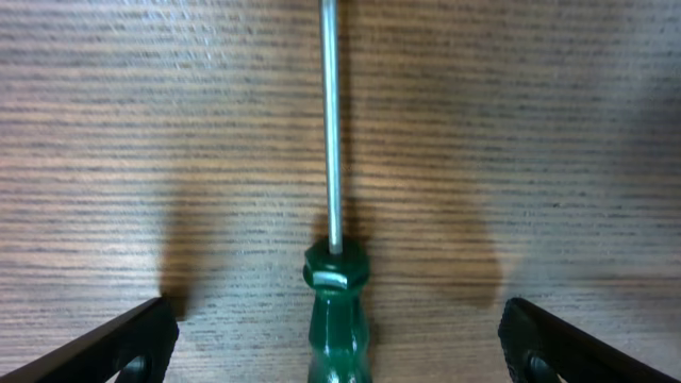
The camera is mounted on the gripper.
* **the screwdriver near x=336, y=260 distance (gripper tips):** 0.025 m
